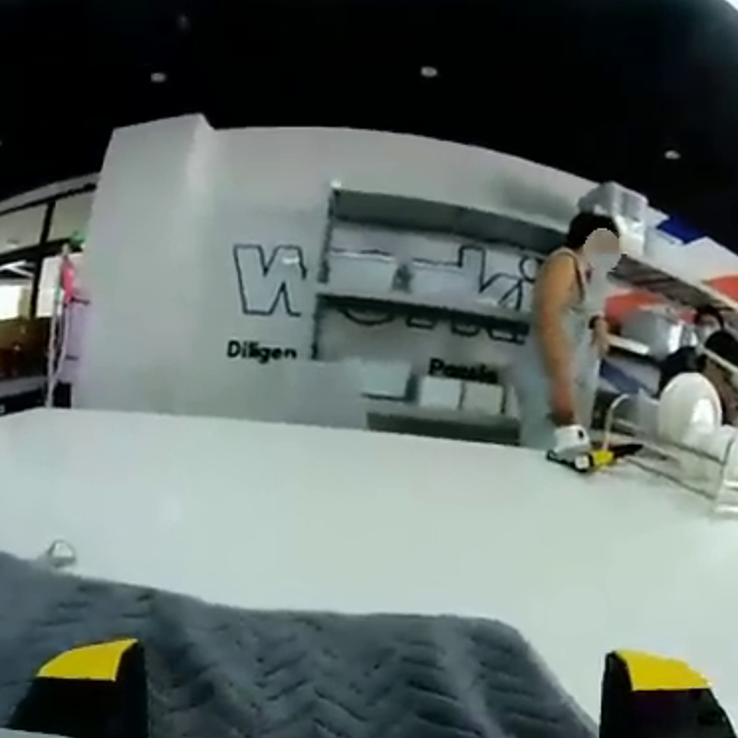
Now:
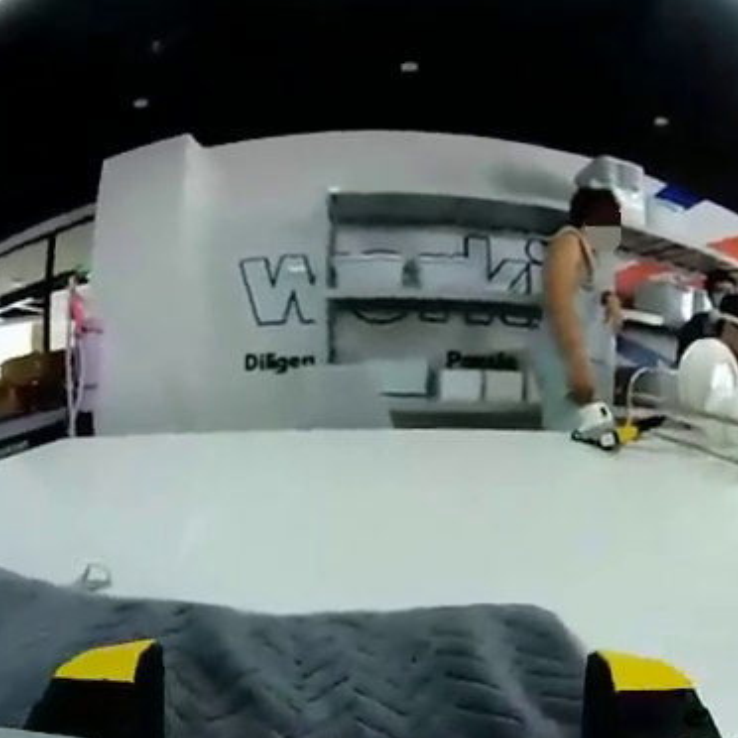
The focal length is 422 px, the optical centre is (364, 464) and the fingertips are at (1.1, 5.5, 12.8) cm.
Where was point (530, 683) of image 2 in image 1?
[493, 698]
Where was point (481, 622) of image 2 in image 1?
[445, 633]
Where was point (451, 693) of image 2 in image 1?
[412, 702]
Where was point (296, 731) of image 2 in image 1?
[255, 729]
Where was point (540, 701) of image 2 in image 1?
[502, 717]
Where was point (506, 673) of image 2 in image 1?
[469, 687]
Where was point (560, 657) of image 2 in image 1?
[520, 674]
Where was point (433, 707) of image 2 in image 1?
[394, 715]
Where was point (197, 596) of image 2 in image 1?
[162, 582]
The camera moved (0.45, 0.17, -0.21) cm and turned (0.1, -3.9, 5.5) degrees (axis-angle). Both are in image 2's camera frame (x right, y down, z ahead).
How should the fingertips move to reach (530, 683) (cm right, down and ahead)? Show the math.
In image 1: (493, 698)
Lens distortion: too large to triangulate
Depth by eye ≈ 17.7 cm
Right of the camera ≈ 8.3 cm
Down from the camera ≈ 10.9 cm
From the fingertips = (right, down, depth) − fingertips = (8.3, 10.9, 17.7) − (1.1, 5.5, 12.8) = (7.2, 5.4, 4.9) cm
Is that point where the fingertips would close? no
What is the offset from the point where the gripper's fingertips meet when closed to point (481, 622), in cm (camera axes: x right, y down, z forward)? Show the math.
In image 1: (445, 633)
Lens distortion: too large to triangulate
Depth by eye ≈ 23.4 cm
Right of the camera ≈ 7.0 cm
Down from the camera ≈ 9.5 cm
From the fingertips = (right, down, depth) − fingertips = (7.0, 9.5, 23.4) − (1.1, 5.5, 12.8) = (5.9, 4.0, 10.6) cm
Is that point where the fingertips would close? no
